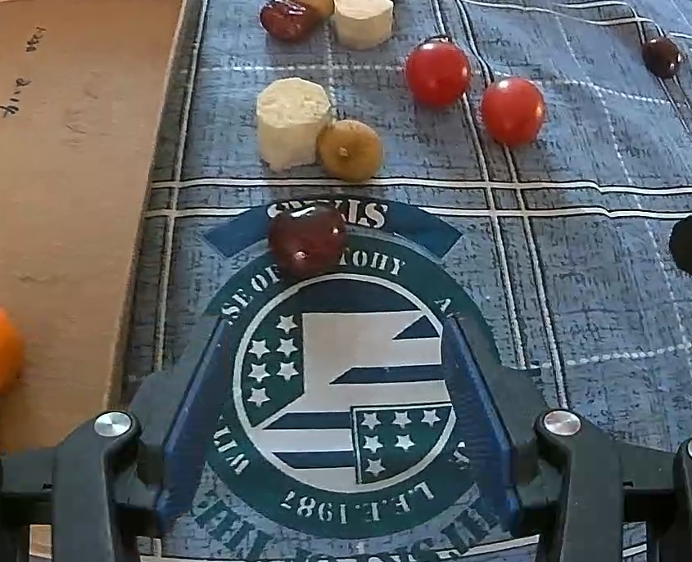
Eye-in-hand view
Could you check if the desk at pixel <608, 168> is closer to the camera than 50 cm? Yep
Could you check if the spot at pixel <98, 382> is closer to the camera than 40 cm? Yep
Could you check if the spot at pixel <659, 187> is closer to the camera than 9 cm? Nope
